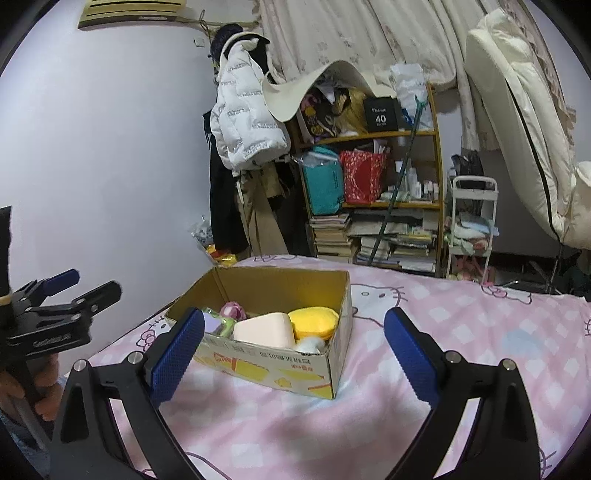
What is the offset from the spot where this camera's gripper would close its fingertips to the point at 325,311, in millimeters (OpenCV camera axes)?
(46, 63, 198)

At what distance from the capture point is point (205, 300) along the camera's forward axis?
371 mm

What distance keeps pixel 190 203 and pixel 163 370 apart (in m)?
1.331

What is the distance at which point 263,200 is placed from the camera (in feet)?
3.903

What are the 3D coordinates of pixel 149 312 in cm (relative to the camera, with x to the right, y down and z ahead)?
(-83.5, 38.8, 108.1)

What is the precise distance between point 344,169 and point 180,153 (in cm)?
92.8

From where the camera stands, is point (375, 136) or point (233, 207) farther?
point (233, 207)

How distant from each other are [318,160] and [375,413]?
994 millimetres

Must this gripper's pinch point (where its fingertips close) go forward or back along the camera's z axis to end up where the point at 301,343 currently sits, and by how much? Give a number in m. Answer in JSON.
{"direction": "forward", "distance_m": 0.123}

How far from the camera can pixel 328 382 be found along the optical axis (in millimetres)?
218

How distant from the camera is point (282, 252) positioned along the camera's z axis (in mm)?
1266

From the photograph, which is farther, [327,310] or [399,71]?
[399,71]

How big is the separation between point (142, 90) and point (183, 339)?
145.7cm

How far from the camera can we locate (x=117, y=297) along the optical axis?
151 millimetres

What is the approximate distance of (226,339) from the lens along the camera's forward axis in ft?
0.766

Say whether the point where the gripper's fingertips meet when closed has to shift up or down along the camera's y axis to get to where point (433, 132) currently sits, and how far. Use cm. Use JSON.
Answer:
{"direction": "up", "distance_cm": 49.3}

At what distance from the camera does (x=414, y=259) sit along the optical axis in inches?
40.50

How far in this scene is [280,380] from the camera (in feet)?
0.819

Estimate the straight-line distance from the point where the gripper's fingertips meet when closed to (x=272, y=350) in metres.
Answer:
0.111

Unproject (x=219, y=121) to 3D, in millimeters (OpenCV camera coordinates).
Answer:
(-323, -536, 849)

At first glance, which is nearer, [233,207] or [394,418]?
[394,418]

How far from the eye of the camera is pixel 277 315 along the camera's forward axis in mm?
272

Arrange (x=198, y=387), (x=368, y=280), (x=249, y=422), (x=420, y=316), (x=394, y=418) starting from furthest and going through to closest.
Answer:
1. (x=368, y=280)
2. (x=420, y=316)
3. (x=198, y=387)
4. (x=249, y=422)
5. (x=394, y=418)

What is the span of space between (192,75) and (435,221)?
1.677 m

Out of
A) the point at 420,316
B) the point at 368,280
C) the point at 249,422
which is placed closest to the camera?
the point at 249,422

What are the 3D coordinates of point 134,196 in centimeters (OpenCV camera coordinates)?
(-84.3, -25.4, 97.0)

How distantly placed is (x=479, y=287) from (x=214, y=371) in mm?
530
